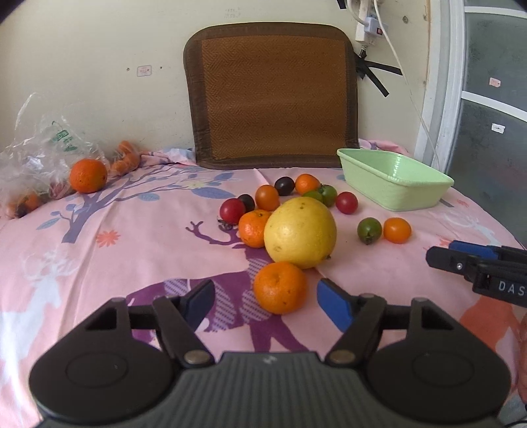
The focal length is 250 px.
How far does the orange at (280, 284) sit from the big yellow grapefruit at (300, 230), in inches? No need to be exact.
Approximately 2 in.
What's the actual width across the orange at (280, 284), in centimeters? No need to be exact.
Approximately 4 cm.
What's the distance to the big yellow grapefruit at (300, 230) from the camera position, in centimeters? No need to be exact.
Approximately 19 cm.
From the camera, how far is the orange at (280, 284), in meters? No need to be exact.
Approximately 0.17 m.
